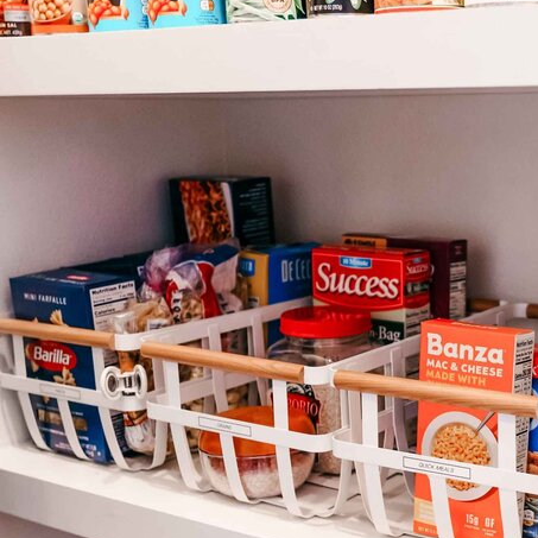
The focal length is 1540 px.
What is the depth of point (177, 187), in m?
1.65
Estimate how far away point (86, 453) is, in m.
1.47
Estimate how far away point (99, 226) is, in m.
1.60
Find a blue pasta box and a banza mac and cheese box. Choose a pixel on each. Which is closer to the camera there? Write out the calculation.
Blue pasta box: at (65, 358), depth ≈ 143.8 cm
Banza mac and cheese box: at (464, 424), depth ≈ 122.2 cm
Depths: 122.2 < 143.8
Closer to the camera: banza mac and cheese box
